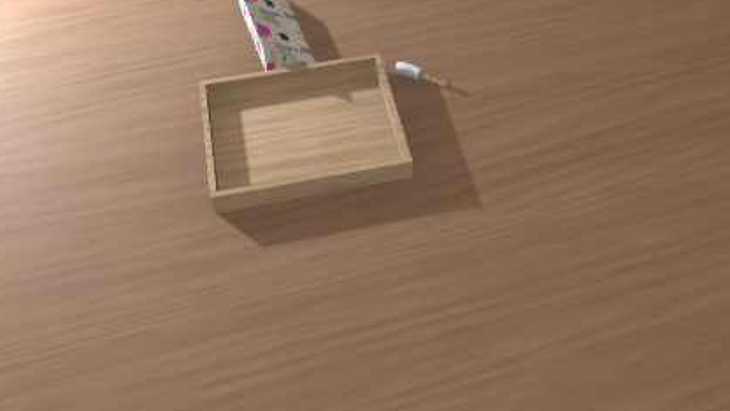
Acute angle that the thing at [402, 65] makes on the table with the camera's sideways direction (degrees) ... 31
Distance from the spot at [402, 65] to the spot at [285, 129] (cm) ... 13.5
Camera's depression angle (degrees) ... 54
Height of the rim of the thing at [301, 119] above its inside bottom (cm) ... 1.8
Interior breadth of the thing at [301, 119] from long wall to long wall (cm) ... 13.0
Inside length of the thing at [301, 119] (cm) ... 16.5
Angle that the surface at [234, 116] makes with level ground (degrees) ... 0
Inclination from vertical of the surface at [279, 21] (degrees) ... 49
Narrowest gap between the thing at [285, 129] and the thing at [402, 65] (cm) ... 1.4
